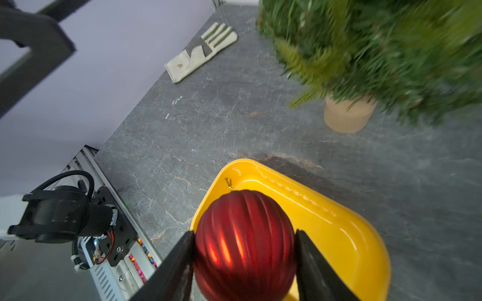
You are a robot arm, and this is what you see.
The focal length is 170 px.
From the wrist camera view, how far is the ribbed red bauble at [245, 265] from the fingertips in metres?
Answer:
It measures 0.027 m.
